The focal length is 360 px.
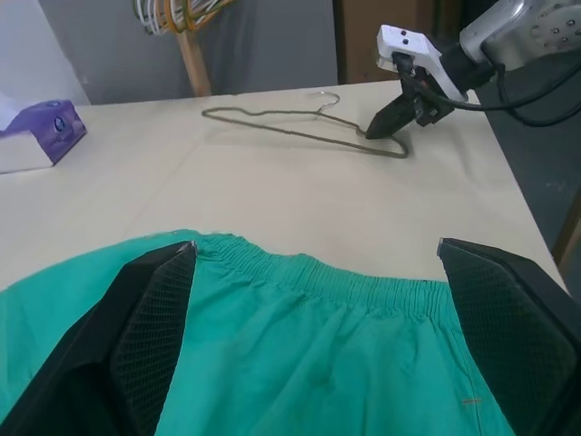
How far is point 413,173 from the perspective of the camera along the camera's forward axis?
0.373 meters

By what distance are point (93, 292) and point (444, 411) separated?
0.819 ft

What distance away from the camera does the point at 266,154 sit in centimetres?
45.6

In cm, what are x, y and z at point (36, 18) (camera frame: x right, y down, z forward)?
(-49.4, -39.4, 69.1)

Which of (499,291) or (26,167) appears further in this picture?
(26,167)

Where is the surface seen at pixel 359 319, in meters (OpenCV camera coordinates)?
(0.044, 0.063, 0.228)

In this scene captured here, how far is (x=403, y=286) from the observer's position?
0.239 meters

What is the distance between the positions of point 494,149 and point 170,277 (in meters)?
0.401

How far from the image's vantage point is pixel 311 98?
1.875 ft

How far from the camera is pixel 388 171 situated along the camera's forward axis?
0.384 meters

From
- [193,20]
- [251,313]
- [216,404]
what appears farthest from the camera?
[193,20]

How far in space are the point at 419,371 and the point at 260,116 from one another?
17.62 inches

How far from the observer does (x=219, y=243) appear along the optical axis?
28.4 cm

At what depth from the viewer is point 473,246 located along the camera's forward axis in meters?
0.090

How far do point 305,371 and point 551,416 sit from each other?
0.507 ft

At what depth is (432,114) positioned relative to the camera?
371 millimetres

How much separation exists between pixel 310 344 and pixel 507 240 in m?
0.186

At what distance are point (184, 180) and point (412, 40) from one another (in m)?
0.297

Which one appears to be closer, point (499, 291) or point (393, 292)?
point (499, 291)

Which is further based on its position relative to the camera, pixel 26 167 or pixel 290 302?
pixel 26 167

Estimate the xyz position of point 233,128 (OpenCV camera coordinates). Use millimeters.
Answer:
(-84, -138, 539)

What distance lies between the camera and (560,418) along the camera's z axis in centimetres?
6.0

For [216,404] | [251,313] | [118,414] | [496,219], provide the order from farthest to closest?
[496,219] → [251,313] → [216,404] → [118,414]
